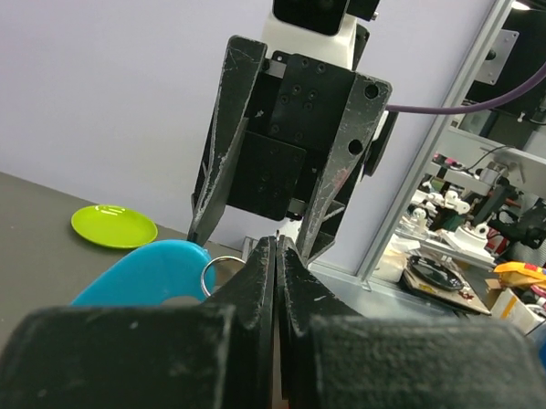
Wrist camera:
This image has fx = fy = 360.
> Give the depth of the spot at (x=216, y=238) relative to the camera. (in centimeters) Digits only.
84.2
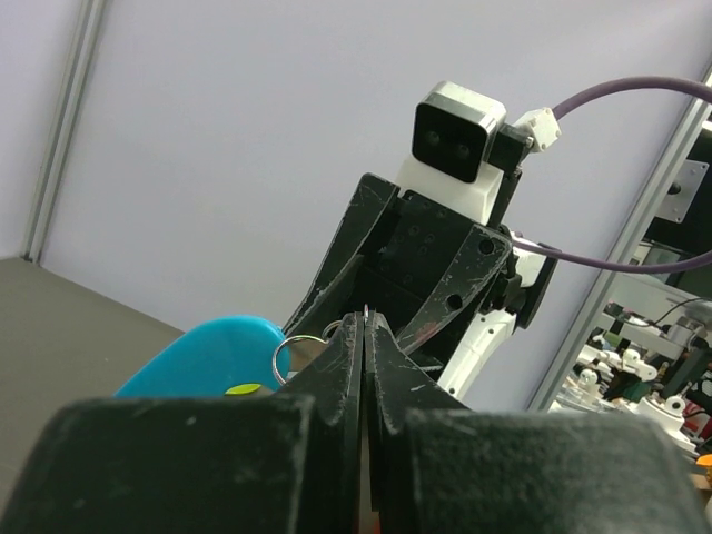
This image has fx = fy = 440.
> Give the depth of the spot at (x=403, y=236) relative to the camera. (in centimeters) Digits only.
24.3
